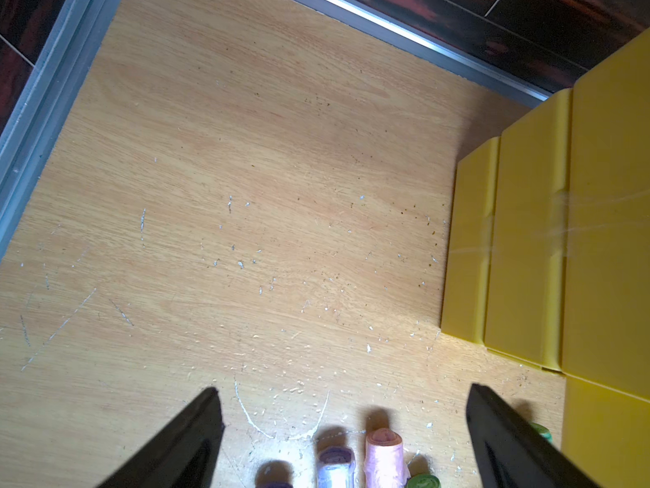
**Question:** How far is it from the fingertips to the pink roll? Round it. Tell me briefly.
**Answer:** That's about 23 cm.

